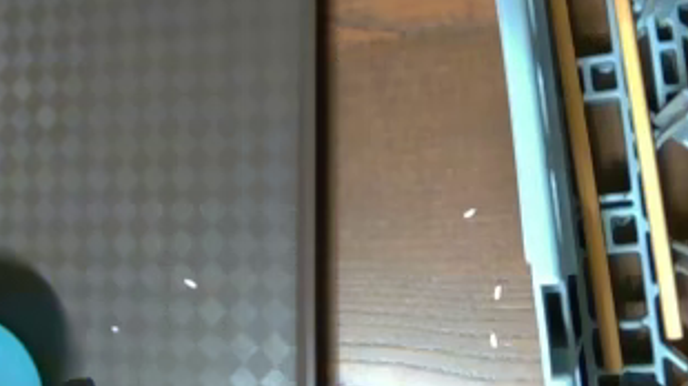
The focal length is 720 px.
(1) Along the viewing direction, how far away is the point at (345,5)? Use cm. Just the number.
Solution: 36.4
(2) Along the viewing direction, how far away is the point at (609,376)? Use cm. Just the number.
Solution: 30.5
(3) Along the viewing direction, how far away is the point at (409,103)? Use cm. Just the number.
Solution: 35.2
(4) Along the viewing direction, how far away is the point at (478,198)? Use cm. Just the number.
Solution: 34.1
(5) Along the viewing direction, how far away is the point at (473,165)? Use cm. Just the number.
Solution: 34.2
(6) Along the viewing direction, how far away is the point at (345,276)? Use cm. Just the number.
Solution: 36.0
